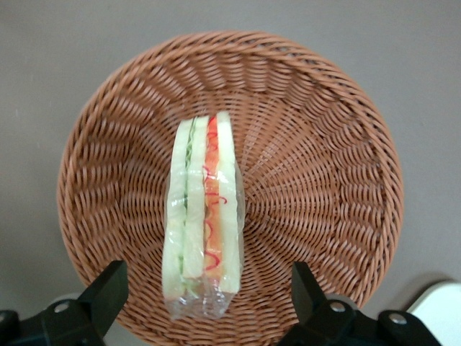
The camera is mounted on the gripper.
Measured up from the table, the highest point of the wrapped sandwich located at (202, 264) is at 0.13 m.
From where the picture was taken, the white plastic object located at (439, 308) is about 0.31 m away.
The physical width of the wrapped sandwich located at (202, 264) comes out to 0.06 m.
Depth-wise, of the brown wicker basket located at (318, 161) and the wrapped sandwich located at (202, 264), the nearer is the wrapped sandwich.
